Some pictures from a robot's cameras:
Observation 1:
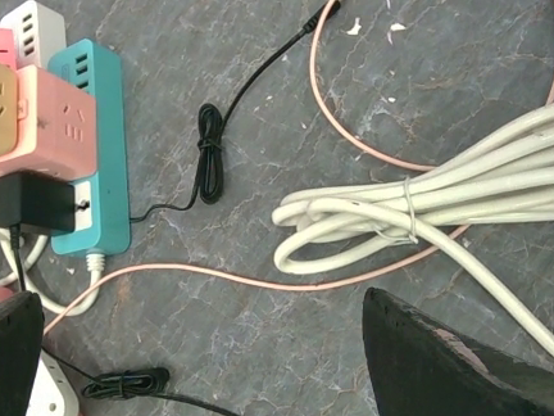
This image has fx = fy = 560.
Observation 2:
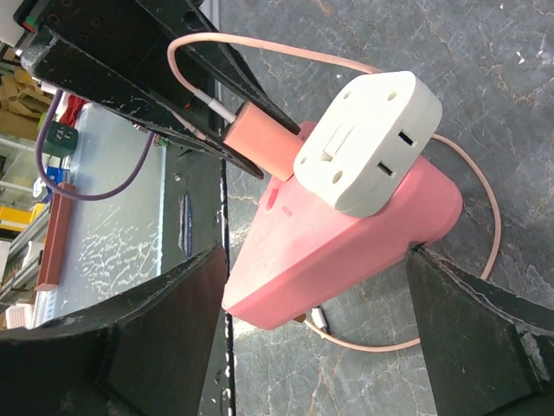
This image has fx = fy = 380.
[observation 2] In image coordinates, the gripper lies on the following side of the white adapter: left.
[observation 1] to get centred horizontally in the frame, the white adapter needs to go right.
